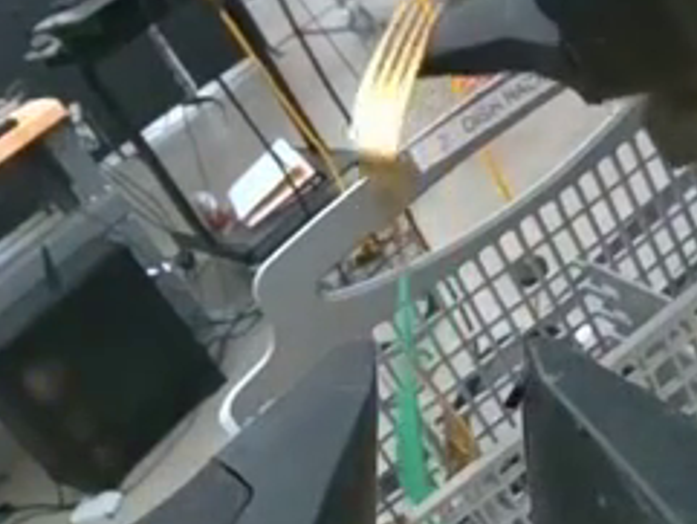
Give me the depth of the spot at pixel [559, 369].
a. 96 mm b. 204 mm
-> a. 96 mm
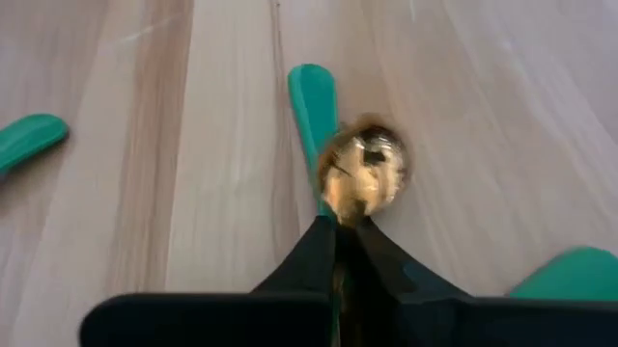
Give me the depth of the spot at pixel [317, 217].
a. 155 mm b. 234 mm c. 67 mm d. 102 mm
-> d. 102 mm
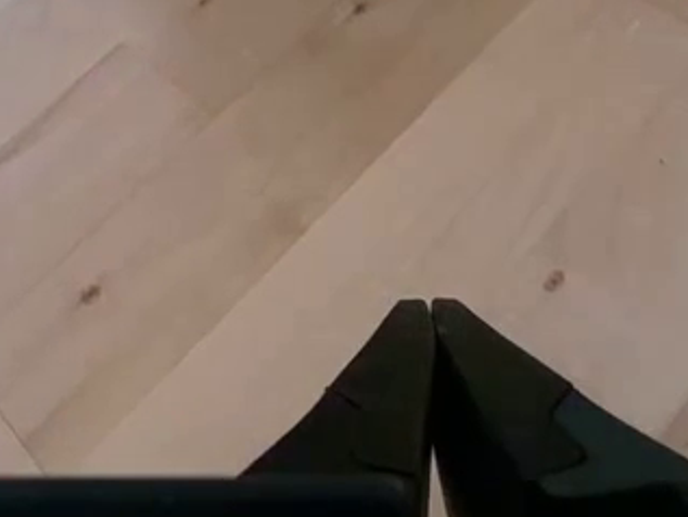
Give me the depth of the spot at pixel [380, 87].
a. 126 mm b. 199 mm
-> b. 199 mm
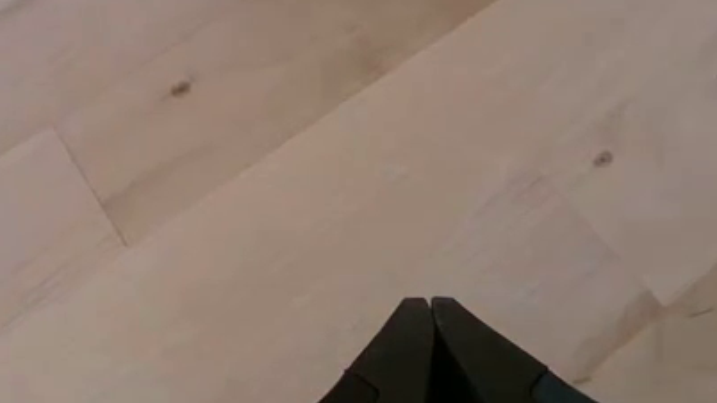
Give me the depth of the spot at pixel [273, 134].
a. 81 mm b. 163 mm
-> b. 163 mm
